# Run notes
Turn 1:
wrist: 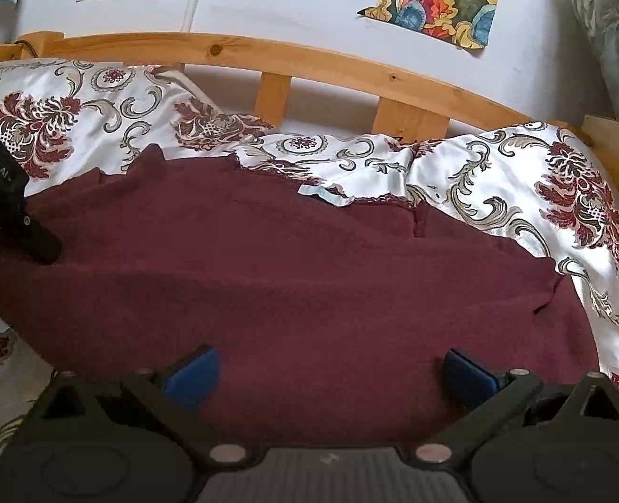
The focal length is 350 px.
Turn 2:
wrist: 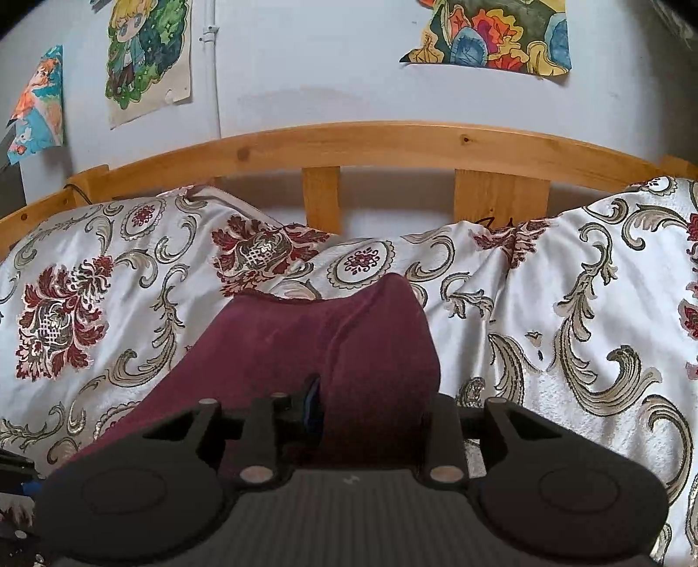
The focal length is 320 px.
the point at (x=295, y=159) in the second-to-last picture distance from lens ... 42.3 centimeters
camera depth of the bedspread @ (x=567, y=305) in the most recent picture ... 21.2 centimeters
